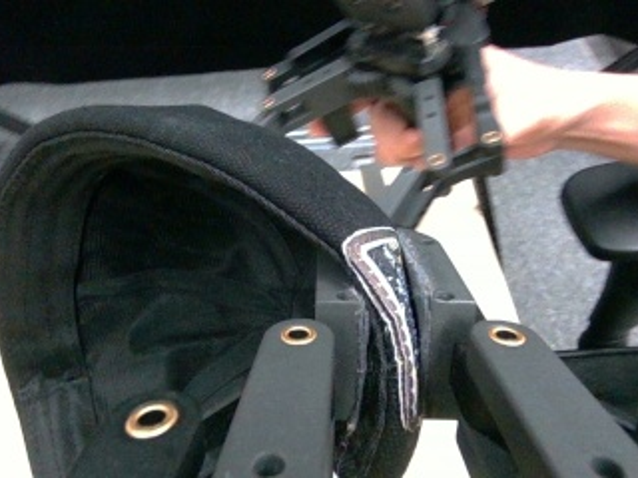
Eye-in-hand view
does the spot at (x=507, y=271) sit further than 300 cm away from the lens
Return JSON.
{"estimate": false}
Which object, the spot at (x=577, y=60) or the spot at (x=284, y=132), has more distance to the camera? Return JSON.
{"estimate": "spot at (x=577, y=60)"}
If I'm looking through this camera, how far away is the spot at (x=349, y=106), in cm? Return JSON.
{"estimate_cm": 22.8}
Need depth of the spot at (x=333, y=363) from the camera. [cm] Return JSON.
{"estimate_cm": 6.9}
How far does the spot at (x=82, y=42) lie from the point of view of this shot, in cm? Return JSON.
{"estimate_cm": 129.4}
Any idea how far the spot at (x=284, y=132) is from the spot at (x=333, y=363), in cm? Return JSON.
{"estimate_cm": 17.3}
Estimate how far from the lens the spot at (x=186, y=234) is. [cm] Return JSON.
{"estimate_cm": 18.3}
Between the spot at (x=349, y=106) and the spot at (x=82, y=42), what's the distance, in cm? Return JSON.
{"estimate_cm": 137.8}
